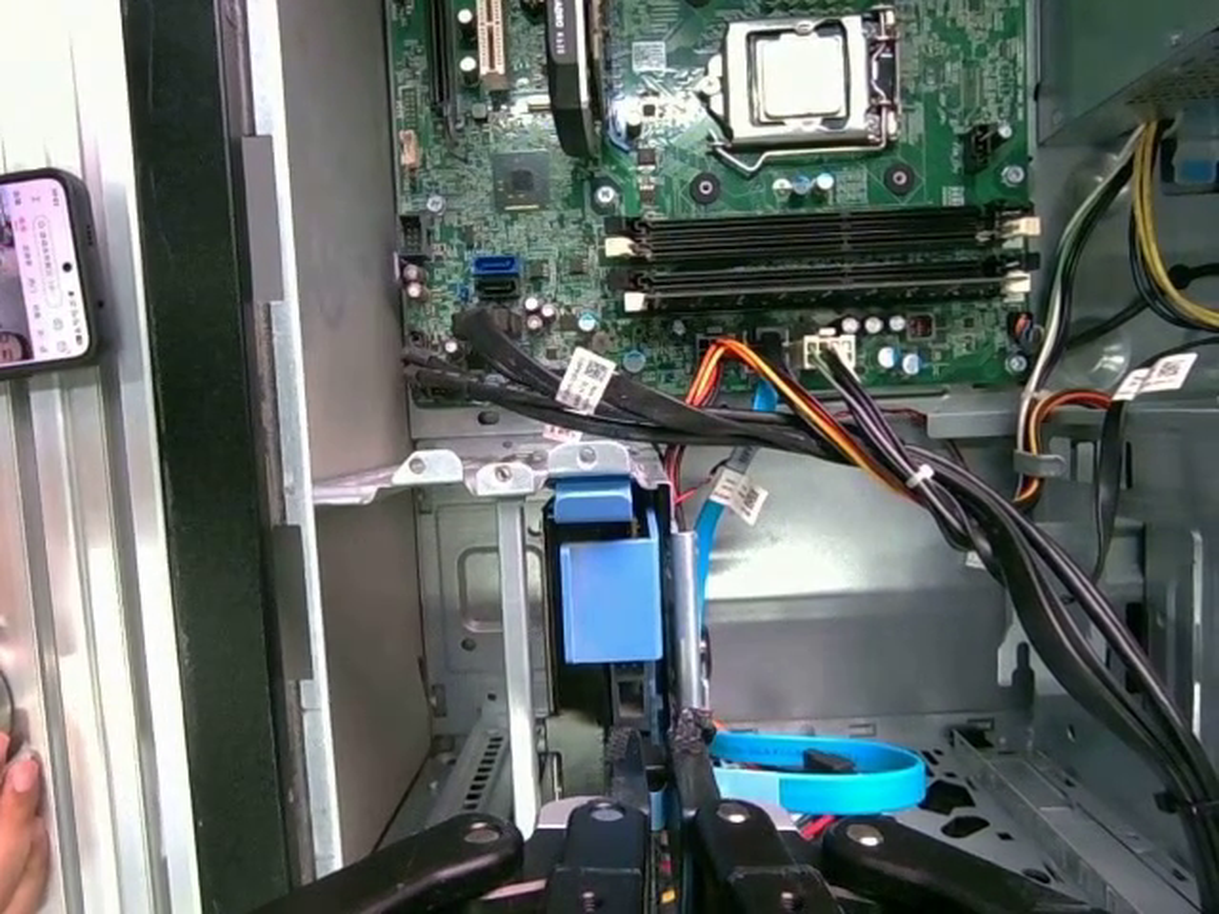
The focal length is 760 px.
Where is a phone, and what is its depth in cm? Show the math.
Position in the image: (48, 252)
Endpoints: (49, 170), (49, 368)
Size in the image = 368 - 170 = 198 px
Actual size: about 8.0 cm
Depth = focal length * actual size / size in the image = 760 * 8.0 / 198 = 30.7 cm
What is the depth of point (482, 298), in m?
0.29
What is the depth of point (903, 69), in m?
0.29
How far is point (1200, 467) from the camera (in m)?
0.21
